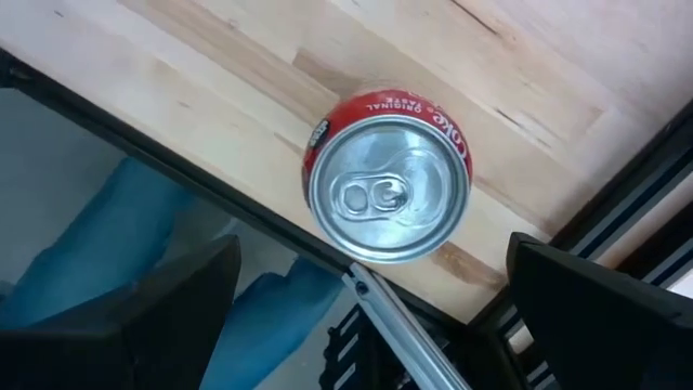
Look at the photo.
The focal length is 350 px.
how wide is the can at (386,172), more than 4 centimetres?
Yes

